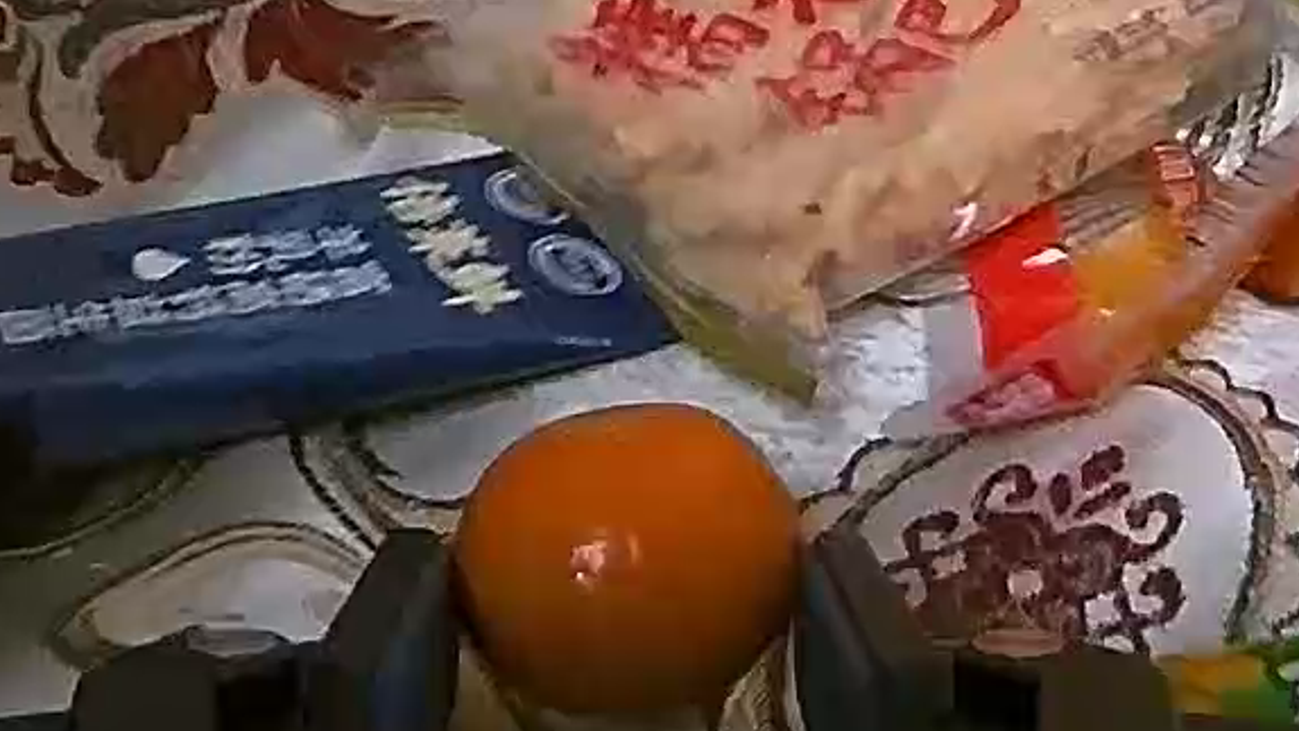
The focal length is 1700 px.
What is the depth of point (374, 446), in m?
0.203
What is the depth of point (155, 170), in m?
0.247
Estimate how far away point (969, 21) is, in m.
0.223
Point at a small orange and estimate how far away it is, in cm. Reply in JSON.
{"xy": [625, 553], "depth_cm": 13.7}
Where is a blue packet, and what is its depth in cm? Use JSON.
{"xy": [399, 288], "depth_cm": 20.7}
